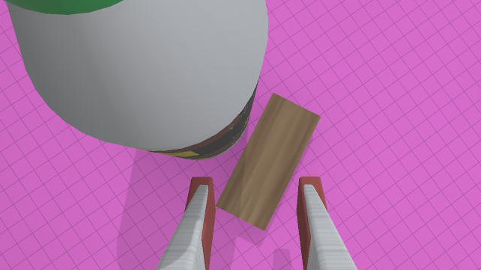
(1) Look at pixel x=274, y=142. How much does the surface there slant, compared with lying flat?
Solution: 0°
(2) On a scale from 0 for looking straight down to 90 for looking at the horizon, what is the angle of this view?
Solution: 5°
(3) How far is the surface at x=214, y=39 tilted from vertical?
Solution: 25°
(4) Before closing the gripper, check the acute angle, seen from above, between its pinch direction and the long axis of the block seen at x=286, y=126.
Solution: 63°
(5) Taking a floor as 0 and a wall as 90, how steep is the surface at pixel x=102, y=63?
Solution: 65°
